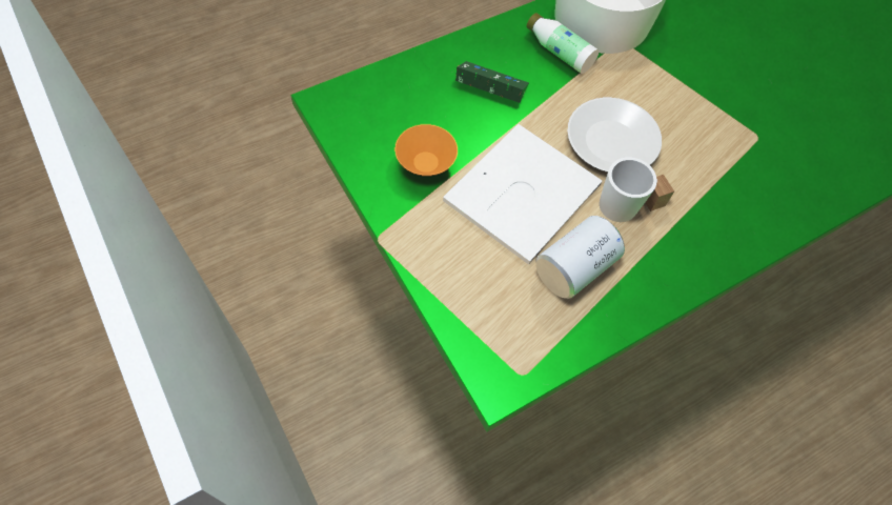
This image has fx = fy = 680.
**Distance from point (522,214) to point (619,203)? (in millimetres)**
approx. 142 mm

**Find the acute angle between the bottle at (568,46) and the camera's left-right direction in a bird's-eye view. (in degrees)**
approx. 45°

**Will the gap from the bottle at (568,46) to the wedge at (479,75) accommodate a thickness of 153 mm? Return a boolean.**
false

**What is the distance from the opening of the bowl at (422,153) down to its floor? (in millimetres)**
approx. 33 mm

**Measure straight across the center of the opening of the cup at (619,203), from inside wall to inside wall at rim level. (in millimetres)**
approx. 61 mm

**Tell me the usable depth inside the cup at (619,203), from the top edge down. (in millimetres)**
approx. 74 mm

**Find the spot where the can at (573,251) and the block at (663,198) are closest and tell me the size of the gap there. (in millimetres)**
approx. 108 mm

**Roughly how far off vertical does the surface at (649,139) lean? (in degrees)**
approx. 58°

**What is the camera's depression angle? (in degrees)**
approx. 62°

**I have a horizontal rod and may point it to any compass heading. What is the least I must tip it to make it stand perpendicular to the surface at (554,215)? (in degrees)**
approx. 90°

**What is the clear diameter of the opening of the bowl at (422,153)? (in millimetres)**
approx. 94 mm

